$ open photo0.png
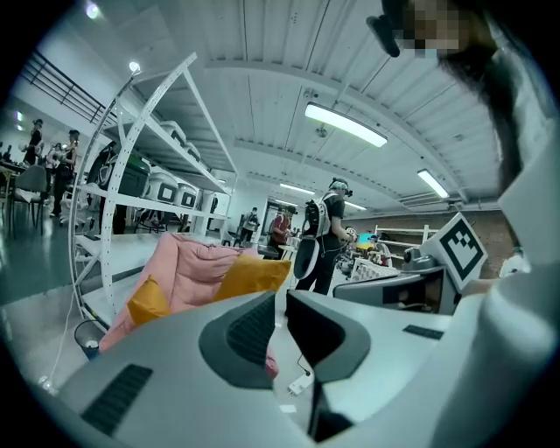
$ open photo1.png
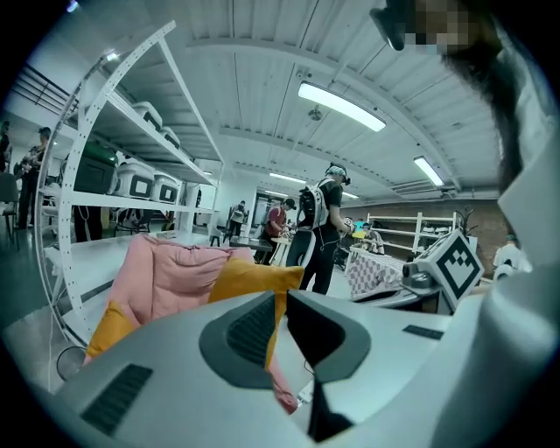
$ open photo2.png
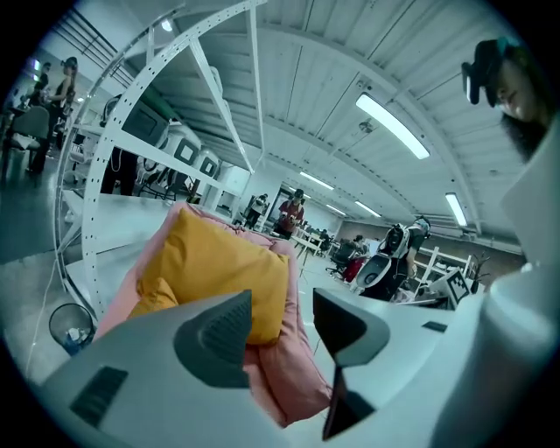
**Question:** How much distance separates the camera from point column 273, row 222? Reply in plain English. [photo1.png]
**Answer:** As far as I can tell, point column 273, row 222 is 240.4 cm from the camera.

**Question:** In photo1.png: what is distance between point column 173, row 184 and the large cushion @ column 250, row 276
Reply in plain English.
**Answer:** The direct distance between point column 173, row 184 and the large cushion @ column 250, row 276 works out to 128.0 cm.

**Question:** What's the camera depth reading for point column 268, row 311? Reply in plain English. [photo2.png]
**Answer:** The camera depth at point column 268, row 311 is 40.1 cm.

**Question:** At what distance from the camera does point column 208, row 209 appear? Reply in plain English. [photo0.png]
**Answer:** The distance from the camera to point column 208, row 209 comes out to 229.2 cm.

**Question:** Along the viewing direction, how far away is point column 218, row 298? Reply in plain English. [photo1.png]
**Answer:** The picture puts point column 218, row 298 at a depth of 38.9 cm.

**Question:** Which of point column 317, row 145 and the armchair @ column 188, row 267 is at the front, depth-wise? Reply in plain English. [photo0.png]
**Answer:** Point column 317, row 145 and the armchair @ column 188, row 267 differ in depth, and the closer of them is the armchair @ column 188, row 267.

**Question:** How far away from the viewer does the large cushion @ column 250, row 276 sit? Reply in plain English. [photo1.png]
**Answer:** The large cushion @ column 250, row 276 appears at a camera distance of 36.2 cm.

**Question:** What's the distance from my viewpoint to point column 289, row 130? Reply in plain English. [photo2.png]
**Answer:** Measured from the camera, point column 289, row 130 is 241.9 cm away.

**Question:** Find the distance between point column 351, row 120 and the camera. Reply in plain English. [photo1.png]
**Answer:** The distance from the camera to point column 351, row 120 comes out to 160.4 cm.

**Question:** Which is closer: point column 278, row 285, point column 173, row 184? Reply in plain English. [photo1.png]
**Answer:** When point column 278, row 285 and point column 173, row 184 are compared by distance to the camera, the closer is point column 278, row 285.

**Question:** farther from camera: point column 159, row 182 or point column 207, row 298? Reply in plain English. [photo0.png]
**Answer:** Between point column 159, row 182 and point column 207, row 298, the one lying at greater depth is point column 159, row 182.

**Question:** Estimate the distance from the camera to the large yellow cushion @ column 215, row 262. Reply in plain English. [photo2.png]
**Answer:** From where the picture was taken, the large yellow cushion @ column 215, row 262 is about 36.7 cm away.

